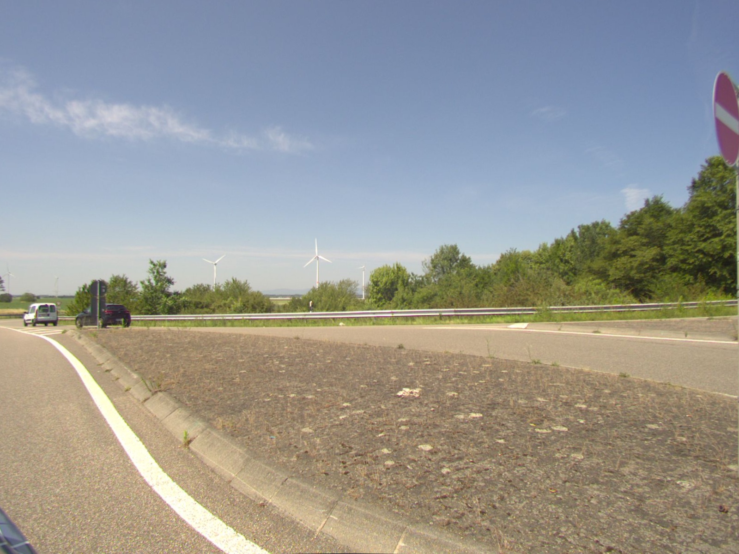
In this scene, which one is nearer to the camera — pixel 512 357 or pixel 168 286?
pixel 512 357

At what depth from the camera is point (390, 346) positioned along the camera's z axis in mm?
11027

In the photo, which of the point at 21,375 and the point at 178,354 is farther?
the point at 178,354

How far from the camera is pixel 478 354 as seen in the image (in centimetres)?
952

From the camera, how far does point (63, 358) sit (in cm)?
1016

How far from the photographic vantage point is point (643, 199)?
3465 cm

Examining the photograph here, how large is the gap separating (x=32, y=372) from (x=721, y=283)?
3547 cm

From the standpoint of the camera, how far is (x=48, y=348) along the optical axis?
12.4m

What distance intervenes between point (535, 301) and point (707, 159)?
767 inches

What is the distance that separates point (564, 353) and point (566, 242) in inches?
2809

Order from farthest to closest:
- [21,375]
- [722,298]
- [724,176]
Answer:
[724,176], [722,298], [21,375]

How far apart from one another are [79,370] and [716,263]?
114ft

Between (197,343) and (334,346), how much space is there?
3.62m

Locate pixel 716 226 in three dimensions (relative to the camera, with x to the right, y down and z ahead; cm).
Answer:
(2195, -313, 3032)

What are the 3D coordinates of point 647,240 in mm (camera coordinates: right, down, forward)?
(19044, -2460, 32667)

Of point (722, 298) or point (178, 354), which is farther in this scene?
point (722, 298)

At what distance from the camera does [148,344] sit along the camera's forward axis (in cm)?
1153

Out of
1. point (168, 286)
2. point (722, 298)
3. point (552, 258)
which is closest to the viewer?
point (722, 298)

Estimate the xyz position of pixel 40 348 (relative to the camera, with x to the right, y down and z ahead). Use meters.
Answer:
(-9.10, 1.93, 12.31)

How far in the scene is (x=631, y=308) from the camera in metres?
21.6

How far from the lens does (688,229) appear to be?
31.2 m

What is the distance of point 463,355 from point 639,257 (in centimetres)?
2792

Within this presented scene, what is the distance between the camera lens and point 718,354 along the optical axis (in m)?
9.16
